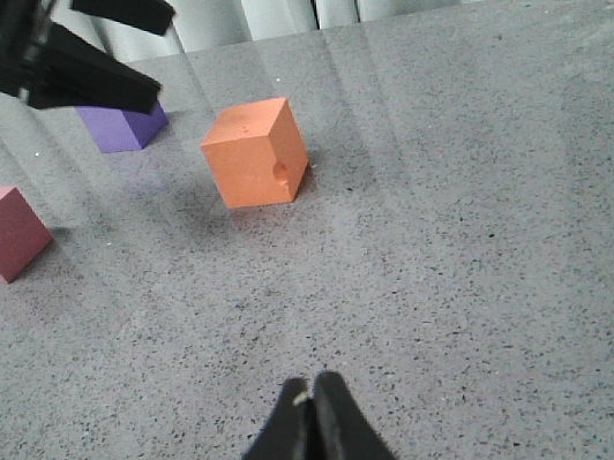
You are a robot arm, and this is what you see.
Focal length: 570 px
Prompt: the orange cube at (253, 149) how wide
Response: 0.083 metres.

Prompt: depth of the orange cube at (253, 149)
Response: 0.429 metres.

